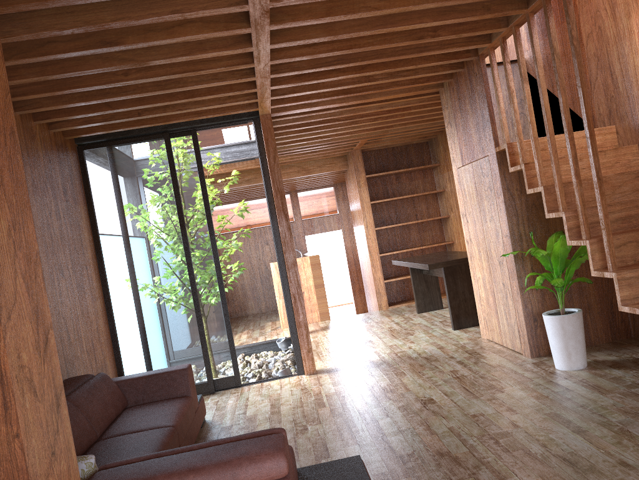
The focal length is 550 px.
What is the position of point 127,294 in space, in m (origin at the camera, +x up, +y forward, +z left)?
(-0.43, 4.71, 1.71)

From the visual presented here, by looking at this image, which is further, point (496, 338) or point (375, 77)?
point (496, 338)

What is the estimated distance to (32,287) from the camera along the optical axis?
1.44m

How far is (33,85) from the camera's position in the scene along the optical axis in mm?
3299

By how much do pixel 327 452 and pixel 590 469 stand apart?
4.31 ft

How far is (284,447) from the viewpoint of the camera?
5.56 feet

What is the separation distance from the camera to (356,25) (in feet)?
10.6

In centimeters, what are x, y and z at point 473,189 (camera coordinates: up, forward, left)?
(45, 468, -123)

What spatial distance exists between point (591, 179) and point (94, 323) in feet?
12.3

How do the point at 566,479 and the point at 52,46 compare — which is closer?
the point at 566,479

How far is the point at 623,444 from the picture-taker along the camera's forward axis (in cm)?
251

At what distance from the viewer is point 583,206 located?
3202 millimetres

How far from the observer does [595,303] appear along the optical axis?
165 inches

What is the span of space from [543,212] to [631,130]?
800 mm

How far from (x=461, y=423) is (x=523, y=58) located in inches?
91.4

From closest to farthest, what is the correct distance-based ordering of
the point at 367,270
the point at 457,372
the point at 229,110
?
the point at 457,372, the point at 229,110, the point at 367,270

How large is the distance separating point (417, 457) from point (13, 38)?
2.75 m

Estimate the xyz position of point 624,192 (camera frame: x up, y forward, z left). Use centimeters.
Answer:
(33, 357, -191)

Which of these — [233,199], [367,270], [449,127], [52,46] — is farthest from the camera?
[233,199]

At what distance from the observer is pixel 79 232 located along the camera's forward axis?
4.36 m

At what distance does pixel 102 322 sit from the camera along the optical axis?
452cm

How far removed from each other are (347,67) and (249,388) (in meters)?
2.73
